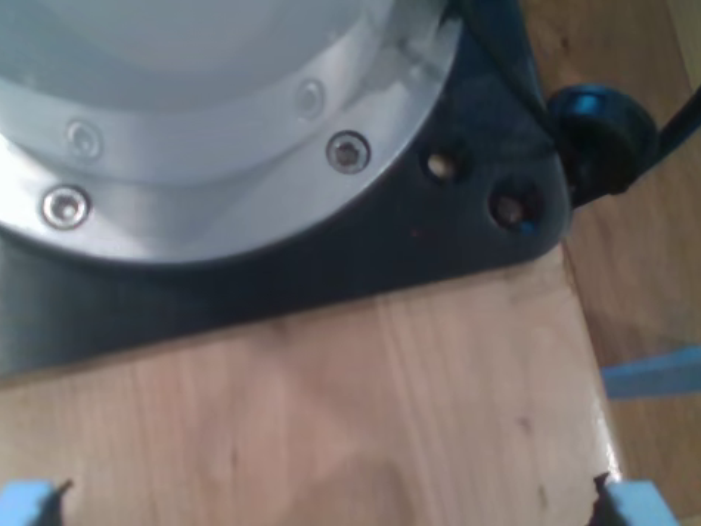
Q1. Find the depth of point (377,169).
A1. About 17.0 cm

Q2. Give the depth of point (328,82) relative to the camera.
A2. About 11.3 cm

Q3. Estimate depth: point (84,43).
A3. About 8.8 cm

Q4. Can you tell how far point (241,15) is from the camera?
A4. About 8.6 cm

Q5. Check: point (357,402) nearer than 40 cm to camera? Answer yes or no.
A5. Yes

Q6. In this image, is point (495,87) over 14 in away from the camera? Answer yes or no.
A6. No

